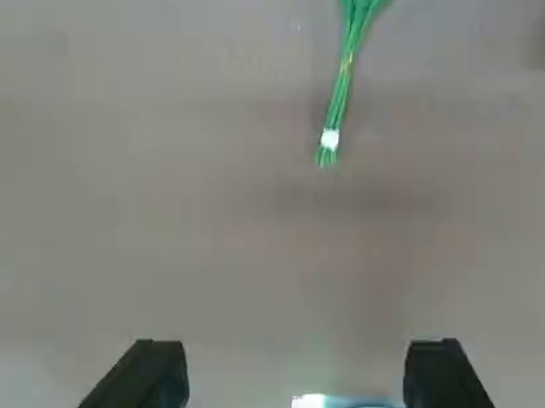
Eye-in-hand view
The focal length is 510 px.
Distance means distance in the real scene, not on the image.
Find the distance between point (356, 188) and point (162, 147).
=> 22.4 cm.
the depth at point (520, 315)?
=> 61.8 cm.
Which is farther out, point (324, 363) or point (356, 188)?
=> Point (324, 363).
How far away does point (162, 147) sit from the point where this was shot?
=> 59.7 cm.
